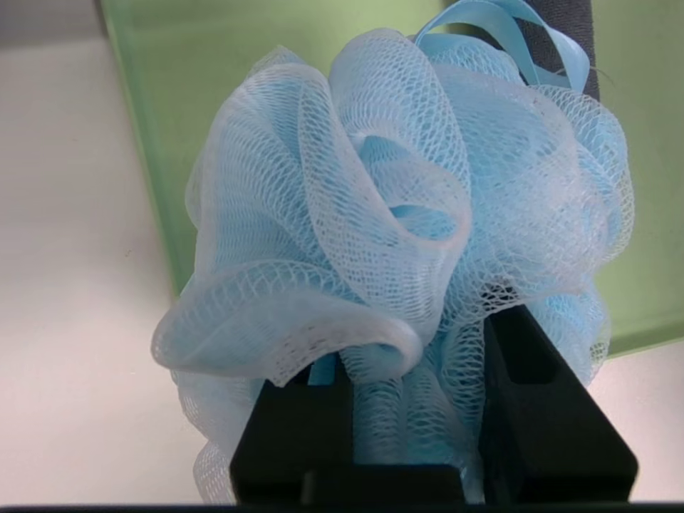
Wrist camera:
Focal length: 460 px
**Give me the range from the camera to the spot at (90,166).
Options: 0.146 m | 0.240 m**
0.240 m

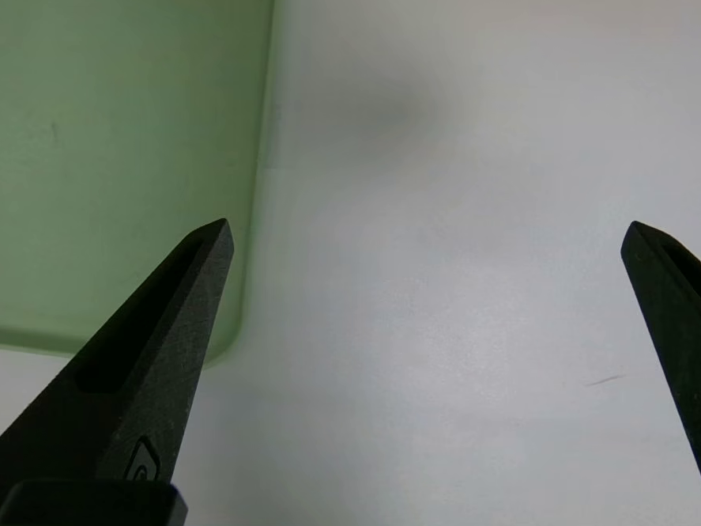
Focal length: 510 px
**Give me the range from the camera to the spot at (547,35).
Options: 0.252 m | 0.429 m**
0.252 m

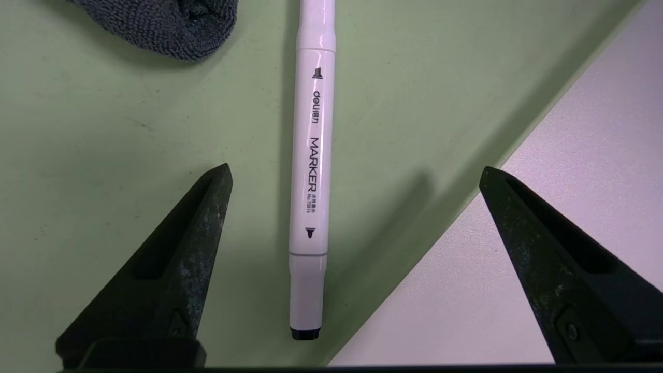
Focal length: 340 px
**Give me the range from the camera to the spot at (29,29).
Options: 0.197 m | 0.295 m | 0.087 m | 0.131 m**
0.131 m

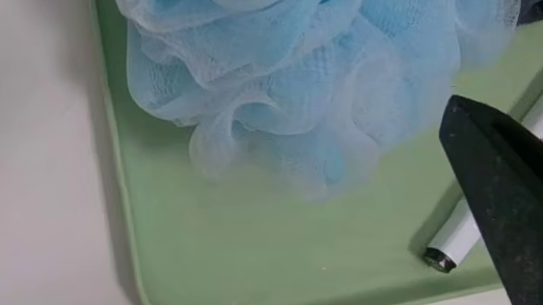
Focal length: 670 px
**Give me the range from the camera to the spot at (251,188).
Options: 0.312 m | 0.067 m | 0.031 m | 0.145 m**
0.312 m

